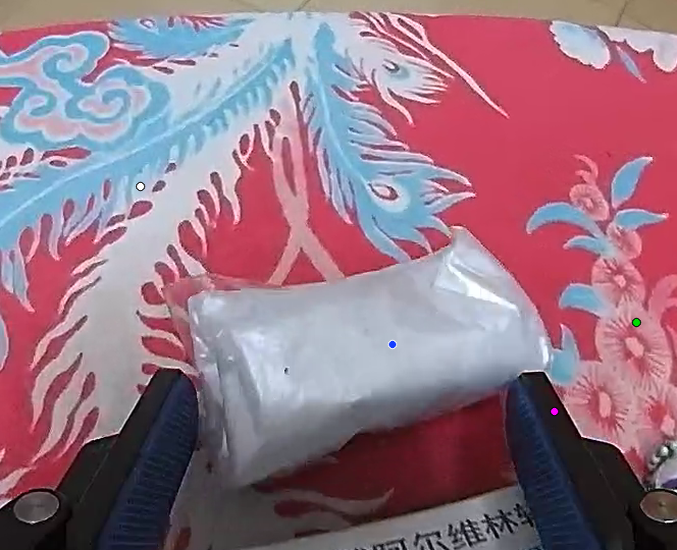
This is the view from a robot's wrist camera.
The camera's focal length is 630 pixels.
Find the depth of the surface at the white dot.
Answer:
Its depth is about 16.2cm.
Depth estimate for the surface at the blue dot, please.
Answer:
12.4cm or so.
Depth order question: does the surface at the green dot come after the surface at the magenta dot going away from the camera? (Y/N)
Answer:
Y
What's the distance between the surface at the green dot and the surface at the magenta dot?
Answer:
The distance is about 6.8cm.
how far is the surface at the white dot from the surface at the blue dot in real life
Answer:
Close to 8.3cm.
